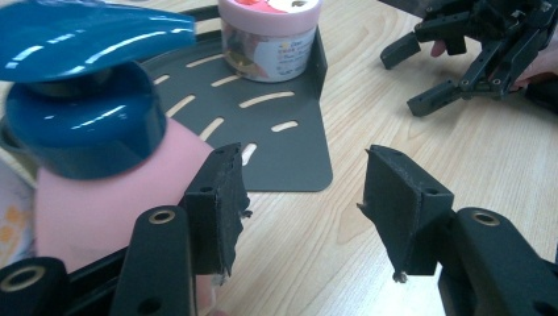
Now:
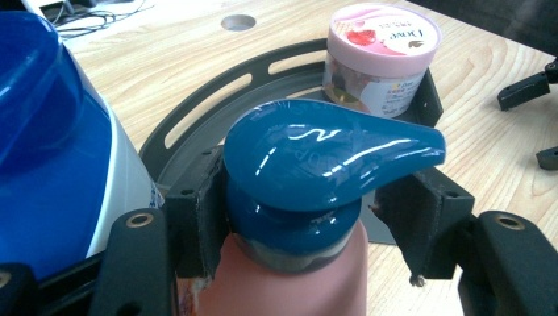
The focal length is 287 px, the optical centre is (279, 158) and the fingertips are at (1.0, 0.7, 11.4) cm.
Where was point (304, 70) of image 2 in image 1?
[204, 39]
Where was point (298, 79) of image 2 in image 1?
[198, 48]
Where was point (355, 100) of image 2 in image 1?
[251, 63]
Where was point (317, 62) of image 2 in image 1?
[214, 30]
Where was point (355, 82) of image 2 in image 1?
[248, 43]
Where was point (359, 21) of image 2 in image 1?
out of view
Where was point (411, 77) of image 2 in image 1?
[299, 35]
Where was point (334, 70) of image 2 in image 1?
[230, 35]
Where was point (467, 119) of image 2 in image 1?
[359, 78]
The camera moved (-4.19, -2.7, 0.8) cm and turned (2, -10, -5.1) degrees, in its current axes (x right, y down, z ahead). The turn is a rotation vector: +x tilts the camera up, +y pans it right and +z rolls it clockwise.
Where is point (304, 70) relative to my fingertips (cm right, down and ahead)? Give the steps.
Same point in image 1: (204, 39)
Lens distortion: small
With the camera's turn undone = (204, 39) rotated by (-2, 10, 5.1) degrees = (266, 50)
Shift in x = 266 - 304 = -38 px
Pixels from centre = 266 - 279 = -13 px
Depth = (focal length * move right - pixels from centre * move ahead) / shift = (287 * (-4.19) - (-13) * 0.8) / (-38) = (-1202.53 - (-10.4)) / (-38) = -1192.13 / (-38) = 31.4 cm
Right of the camera = (x - centre x) * depth / focal length = (304 - 279) * 31.4 / 287 = 2.7 cm
Down from the camera = (y - centre y) * depth / focal length = (70 - 158) * 31.4 / 287 = -9.6 cm
Offset = (right, down, depth) - fingertips = (2.7, -9.6, 31.4) - (1.0, 0.7, 11.4) = (1.7, -10.3, 20.0) cm
Between the fingers? no
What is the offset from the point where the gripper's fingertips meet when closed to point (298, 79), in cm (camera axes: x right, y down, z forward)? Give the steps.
Same point in image 1: (198, 48)
Lens distortion: small
With the camera's turn undone = (198, 48) rotated by (-2, 10, 5.1) degrees = (260, 58)
Shift in x = 260 - 298 = -38 px
Pixels from centre = 260 - 279 = -19 px
Depth = (focal length * move right - pixels from centre * move ahead) / shift = (287 * (-4.19) - (-19) * 0.8) / (-38) = (-1202.53 - (-15.2)) / (-38) = -1187.33 / (-38) = 31.2 cm
Right of the camera = (x - centre x) * depth / focal length = (298 - 279) * 31.2 / 287 = 2.1 cm
Down from the camera = (y - centre y) * depth / focal length = (79 - 158) * 31.2 / 287 = -8.6 cm
Offset = (right, down, depth) - fingertips = (2.1, -8.6, 31.2) - (1.0, 0.7, 11.4) = (1.1, -9.3, 19.8) cm
Between the fingers? no
